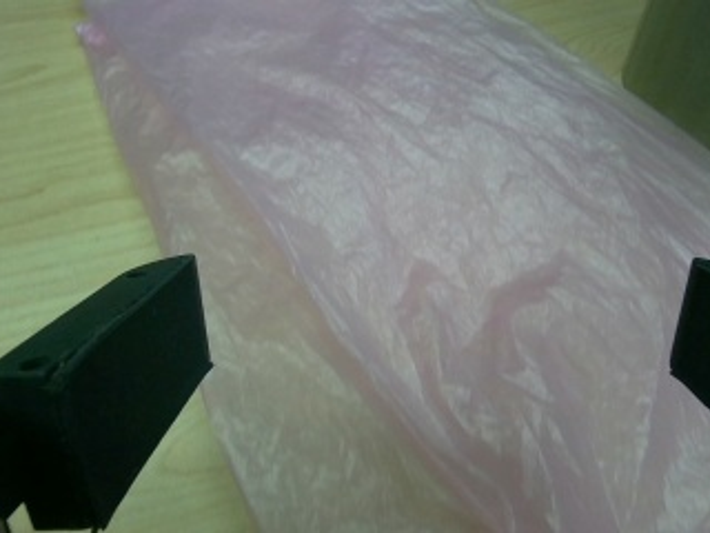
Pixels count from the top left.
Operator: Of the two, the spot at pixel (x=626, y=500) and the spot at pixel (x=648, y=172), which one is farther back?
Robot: The spot at pixel (x=648, y=172)
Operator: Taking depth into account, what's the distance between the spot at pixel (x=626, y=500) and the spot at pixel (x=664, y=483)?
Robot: 1.3cm
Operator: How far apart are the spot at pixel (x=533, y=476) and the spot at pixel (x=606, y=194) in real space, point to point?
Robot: 12.8cm
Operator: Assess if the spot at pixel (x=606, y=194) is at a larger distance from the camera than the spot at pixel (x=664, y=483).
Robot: Yes
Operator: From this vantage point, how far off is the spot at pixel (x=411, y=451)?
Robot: 14.1cm
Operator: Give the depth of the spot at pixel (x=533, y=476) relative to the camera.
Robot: 13.4cm
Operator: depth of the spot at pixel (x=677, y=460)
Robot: 13.4cm
